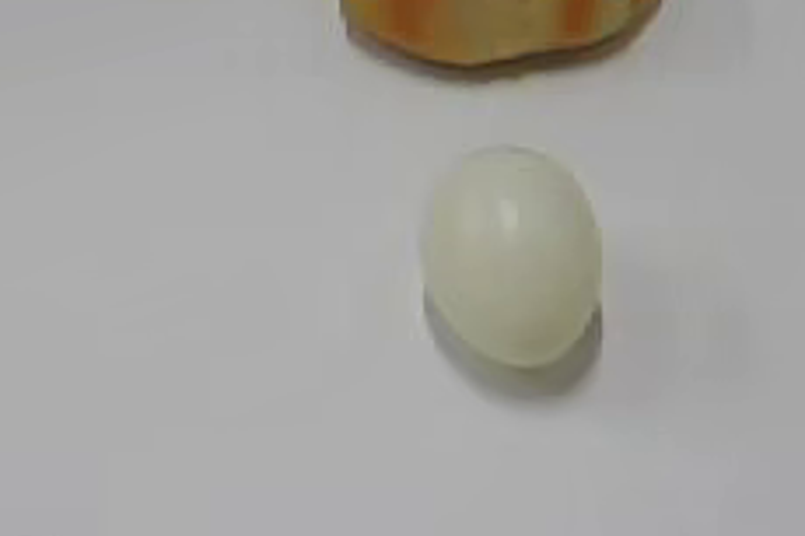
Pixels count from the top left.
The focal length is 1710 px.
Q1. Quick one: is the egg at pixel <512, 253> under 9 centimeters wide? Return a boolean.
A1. True

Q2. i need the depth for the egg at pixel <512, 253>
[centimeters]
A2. From the lens, the egg at pixel <512, 253> is about 43.0 centimeters away.

